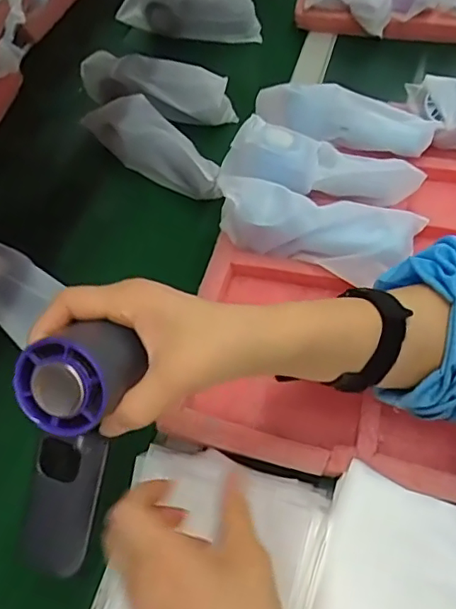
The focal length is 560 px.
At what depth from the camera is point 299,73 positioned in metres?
0.85

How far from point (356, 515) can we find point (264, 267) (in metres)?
0.23

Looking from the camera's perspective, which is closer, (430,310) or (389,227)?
(430,310)

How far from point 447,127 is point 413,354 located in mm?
295

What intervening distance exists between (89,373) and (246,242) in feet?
0.90

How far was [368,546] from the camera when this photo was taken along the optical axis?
14.57 inches

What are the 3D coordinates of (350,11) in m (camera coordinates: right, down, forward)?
(0.167, -0.396, 0.730)

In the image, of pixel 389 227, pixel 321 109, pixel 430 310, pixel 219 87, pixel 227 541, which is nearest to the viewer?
pixel 227 541

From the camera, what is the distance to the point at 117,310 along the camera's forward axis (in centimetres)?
31.4

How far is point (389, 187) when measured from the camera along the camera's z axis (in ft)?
1.74

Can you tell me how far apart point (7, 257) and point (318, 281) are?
293 mm

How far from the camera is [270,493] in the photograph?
41.0 cm

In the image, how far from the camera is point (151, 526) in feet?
1.03

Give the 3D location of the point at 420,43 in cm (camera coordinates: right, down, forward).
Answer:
(27.1, -36.4, 74.8)

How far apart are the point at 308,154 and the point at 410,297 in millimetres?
202

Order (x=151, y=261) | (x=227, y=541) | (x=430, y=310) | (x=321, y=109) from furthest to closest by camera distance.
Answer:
(x=151, y=261) > (x=321, y=109) > (x=430, y=310) > (x=227, y=541)

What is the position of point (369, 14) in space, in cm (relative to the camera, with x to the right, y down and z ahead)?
(19.2, -39.0, 72.6)

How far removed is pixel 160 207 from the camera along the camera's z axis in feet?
2.28

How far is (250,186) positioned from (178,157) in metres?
0.12

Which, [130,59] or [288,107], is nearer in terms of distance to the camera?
[288,107]

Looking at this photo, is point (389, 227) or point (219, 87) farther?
point (219, 87)

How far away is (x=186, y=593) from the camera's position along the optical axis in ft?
0.97

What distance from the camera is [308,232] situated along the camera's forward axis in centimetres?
49.8
